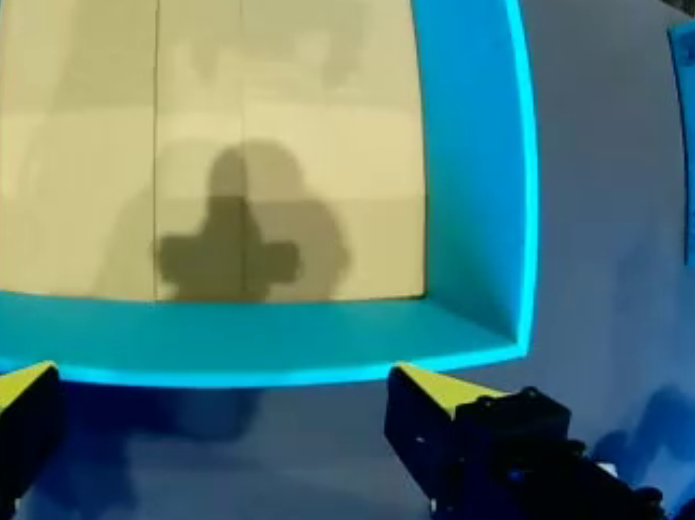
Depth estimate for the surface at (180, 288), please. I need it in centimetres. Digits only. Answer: 32.4
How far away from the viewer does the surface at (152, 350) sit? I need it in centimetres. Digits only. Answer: 22.4
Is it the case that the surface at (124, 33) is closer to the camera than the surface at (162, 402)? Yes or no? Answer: Yes
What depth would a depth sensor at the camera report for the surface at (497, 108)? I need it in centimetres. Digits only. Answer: 25.5
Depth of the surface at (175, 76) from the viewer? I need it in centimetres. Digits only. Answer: 30.2
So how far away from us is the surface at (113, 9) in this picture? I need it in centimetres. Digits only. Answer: 28.0
